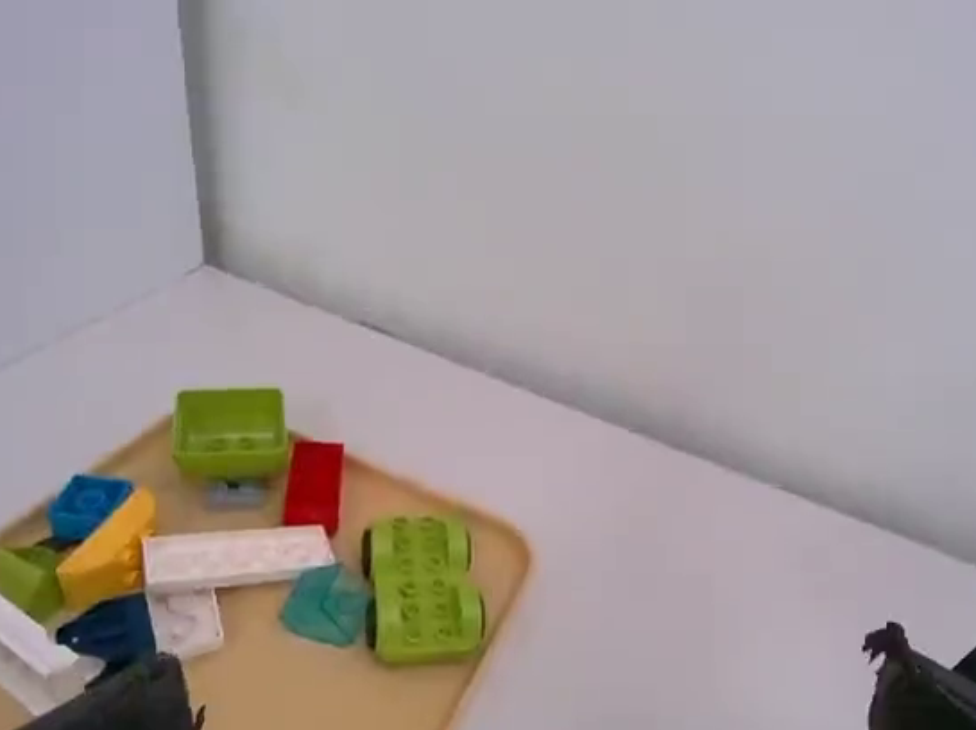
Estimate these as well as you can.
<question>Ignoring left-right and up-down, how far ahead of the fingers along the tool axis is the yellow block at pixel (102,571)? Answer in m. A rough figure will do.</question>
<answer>0.22 m</answer>
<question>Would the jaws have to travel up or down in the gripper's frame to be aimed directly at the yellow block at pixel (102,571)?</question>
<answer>down</answer>
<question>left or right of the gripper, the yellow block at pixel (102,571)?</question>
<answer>left</answer>
